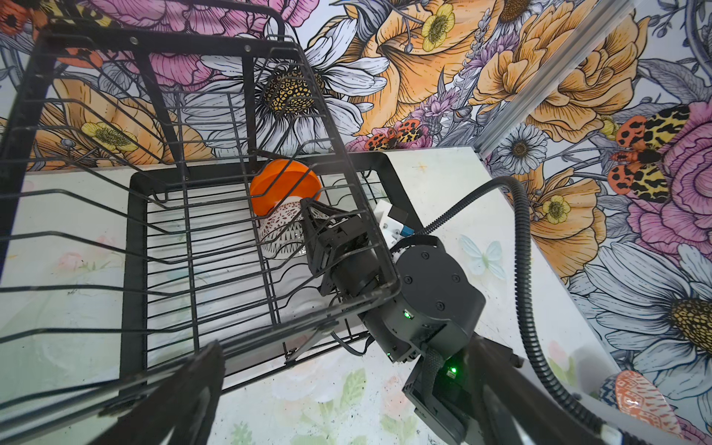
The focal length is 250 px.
**How far should the end effector advance along its axis to be level with the dish rack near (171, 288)?**
about 208 mm

**In this picture, how far from the camera is the plain orange round bowl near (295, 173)?**
about 365 mm

**Test item: indicate whether the plain orange round bowl is located left or right of the gripper.**
left

**Tell me whether the dish rack is left or right of the end effector.**
left

